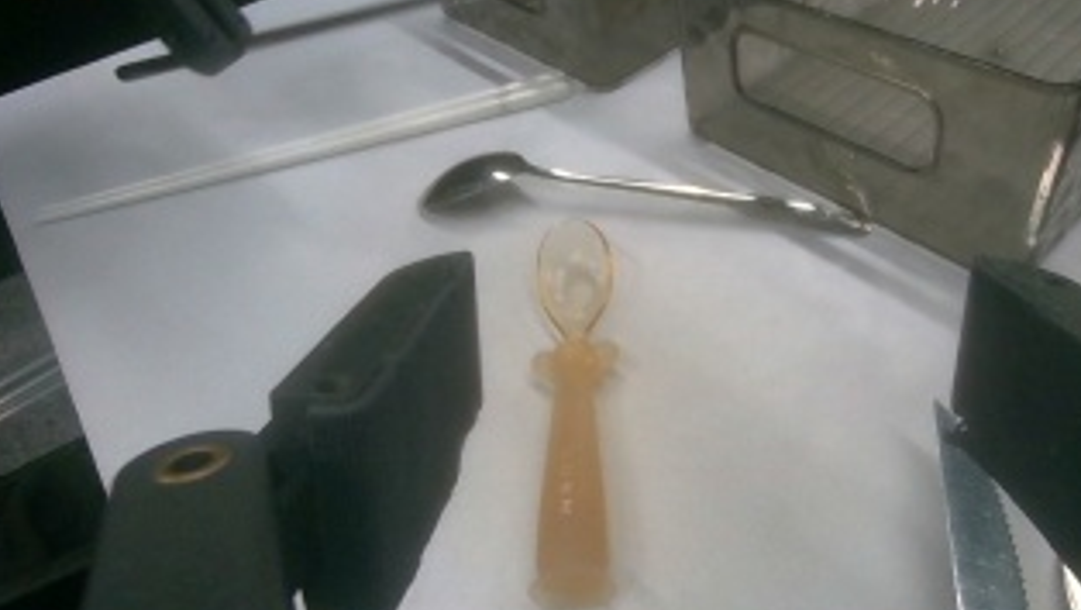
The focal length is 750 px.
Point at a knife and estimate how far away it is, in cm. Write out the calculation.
Position in the image: (969, 497)
Edge pixels: (952, 538), (1007, 528)
Size in pixels = sqrt((1007 - 952)^2 + (538 - 528)^2) = 56 px
Real size ≈ 1.3 cm
Distance = focal length * real size / size in pixels = 750 * 1.3 / 56 = 17.4 cm
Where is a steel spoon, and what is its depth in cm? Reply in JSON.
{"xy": [480, 174], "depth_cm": 31.7}
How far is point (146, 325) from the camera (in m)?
0.281
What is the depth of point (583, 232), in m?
0.288
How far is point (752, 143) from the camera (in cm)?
29.8
